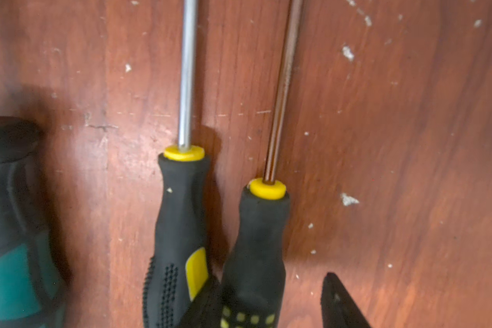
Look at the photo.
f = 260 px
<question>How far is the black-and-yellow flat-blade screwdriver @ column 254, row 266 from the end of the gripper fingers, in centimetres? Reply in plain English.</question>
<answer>The gap from the gripper tips to the black-and-yellow flat-blade screwdriver @ column 254, row 266 is around 1.2 cm.</answer>
